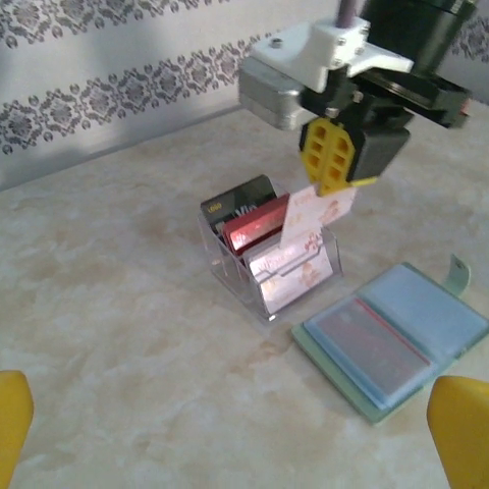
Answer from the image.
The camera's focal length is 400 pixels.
Please estimate the fingertips' distance from the pale pink VIP card at (x=310, y=211). [cm] 22.8 centimetres.
